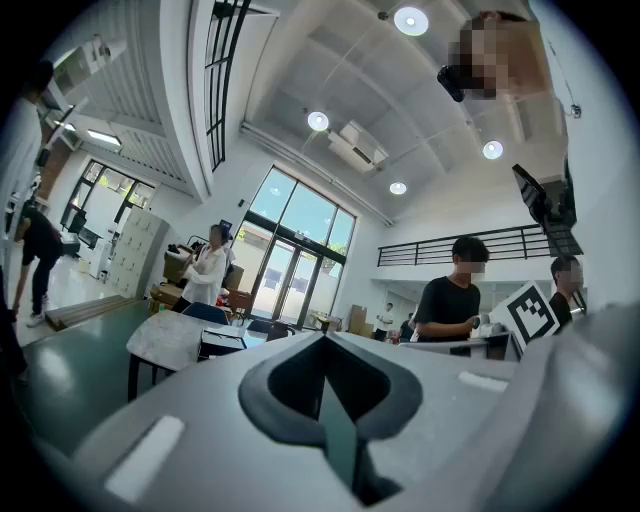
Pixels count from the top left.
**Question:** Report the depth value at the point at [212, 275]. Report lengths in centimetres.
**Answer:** Close to 130.1cm.

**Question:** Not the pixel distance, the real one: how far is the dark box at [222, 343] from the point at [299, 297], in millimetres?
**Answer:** It comes to 3646mm.

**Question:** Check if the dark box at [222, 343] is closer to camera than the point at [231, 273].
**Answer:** yes

